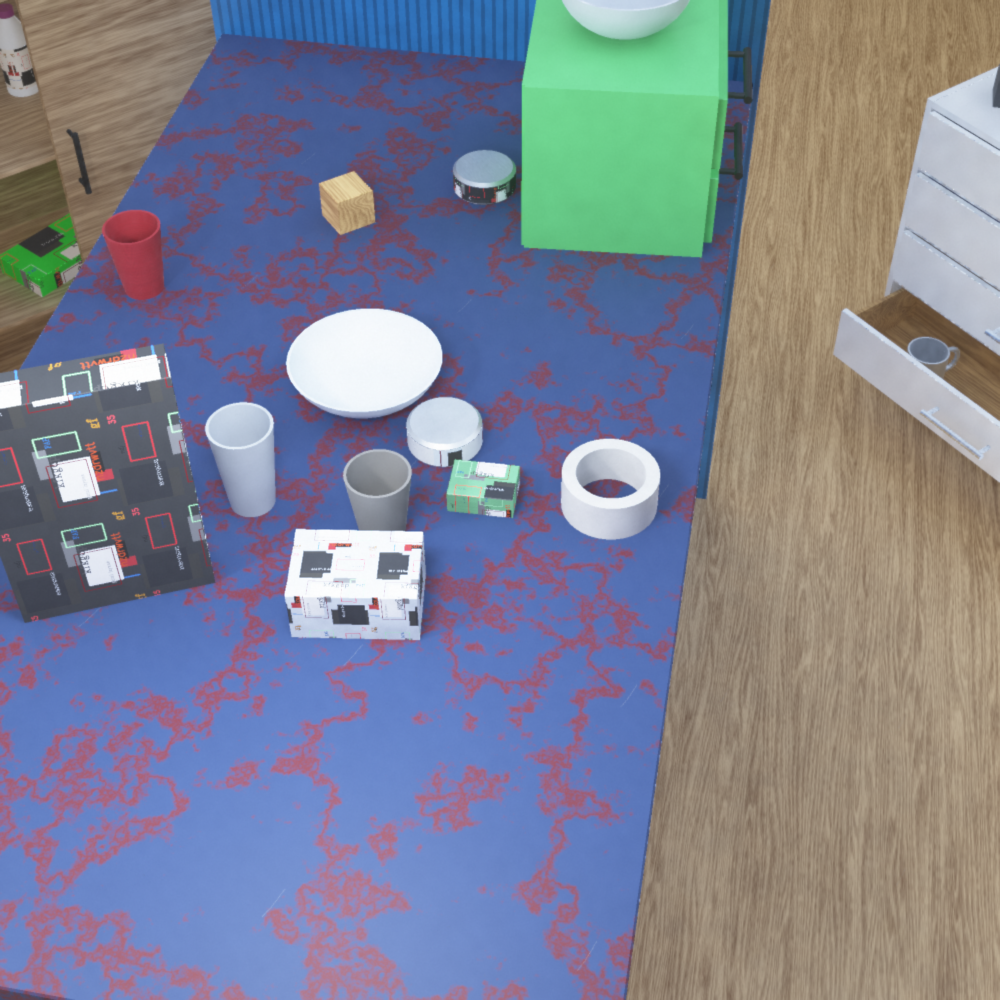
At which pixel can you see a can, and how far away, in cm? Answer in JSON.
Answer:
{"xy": [444, 431], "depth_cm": 171.2}

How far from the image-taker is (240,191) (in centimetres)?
209.0

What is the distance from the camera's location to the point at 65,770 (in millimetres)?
1450

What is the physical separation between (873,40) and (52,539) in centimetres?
317.8

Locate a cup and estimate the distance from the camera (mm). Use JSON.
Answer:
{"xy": [136, 252], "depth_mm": 1868}

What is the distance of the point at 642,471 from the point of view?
1.665m

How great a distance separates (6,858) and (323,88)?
1293 millimetres

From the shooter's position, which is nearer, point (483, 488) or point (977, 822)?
point (483, 488)

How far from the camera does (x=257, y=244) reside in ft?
6.588

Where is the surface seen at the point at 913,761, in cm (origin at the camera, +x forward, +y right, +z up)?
(250.3, 67.3, -42.6)

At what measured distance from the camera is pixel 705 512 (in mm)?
2888

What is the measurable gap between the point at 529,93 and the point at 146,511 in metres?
0.705

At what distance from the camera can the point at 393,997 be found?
4.238ft

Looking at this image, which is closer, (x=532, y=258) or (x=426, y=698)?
(x=426, y=698)

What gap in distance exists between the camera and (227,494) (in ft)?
5.454

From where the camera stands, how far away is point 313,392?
1788 mm

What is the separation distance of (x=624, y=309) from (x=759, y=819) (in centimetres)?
94.1

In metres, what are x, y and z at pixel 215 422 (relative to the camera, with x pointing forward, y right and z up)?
(1.623, -0.300, 0.082)

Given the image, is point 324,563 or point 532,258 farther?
point 532,258
